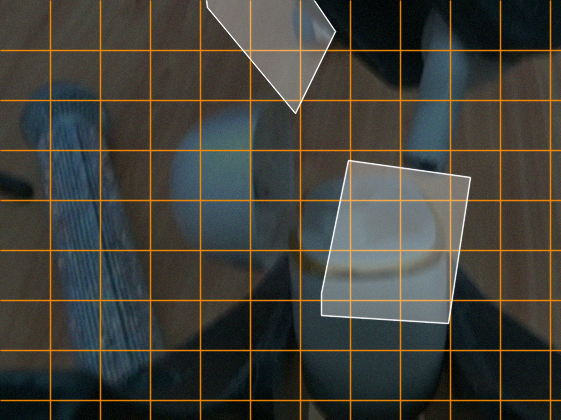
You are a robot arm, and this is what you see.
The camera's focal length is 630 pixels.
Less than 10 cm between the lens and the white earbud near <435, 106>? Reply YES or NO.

YES

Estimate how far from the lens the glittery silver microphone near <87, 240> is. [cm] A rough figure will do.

Depth: 33 cm.

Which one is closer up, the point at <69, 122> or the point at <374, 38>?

The point at <374, 38> is nearer the lens.

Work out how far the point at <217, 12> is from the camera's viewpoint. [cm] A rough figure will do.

51 cm or so.

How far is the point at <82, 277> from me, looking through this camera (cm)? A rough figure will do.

32 cm.

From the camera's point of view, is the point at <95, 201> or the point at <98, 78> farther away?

The point at <98, 78>, by depth.

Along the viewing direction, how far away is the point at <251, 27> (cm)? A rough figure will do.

It's roughly 49 cm from the lens.

